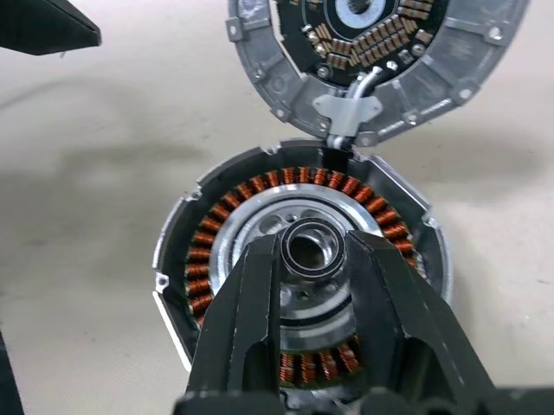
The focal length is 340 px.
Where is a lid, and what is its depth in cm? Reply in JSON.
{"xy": [360, 69], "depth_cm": 11.7}
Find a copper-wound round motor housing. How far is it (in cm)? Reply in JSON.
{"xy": [293, 186], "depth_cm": 12.6}
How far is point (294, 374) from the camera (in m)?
0.10
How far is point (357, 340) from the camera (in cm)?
8.9
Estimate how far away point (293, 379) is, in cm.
9.5
